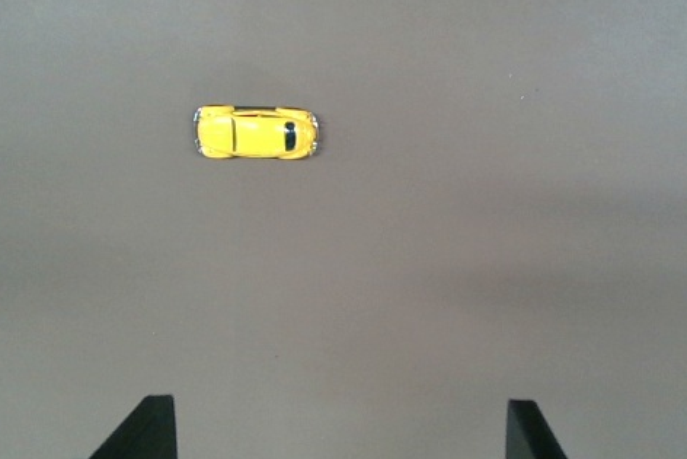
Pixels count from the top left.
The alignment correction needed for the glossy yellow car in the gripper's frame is 4.8 inches left and 3.4 inches up.
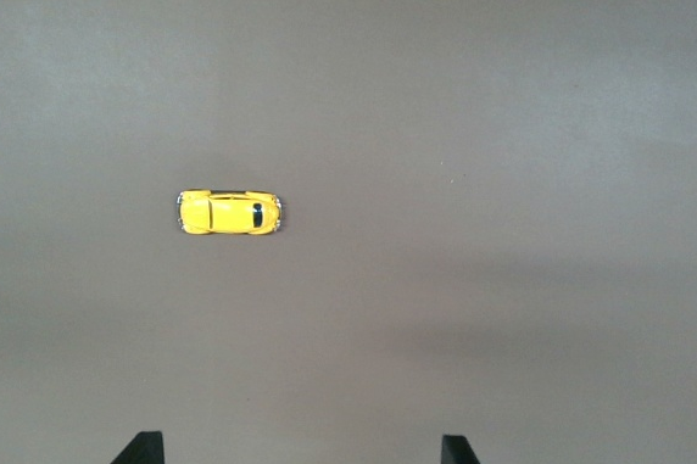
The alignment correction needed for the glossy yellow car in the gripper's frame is 4.9 inches left and 3.4 inches up.
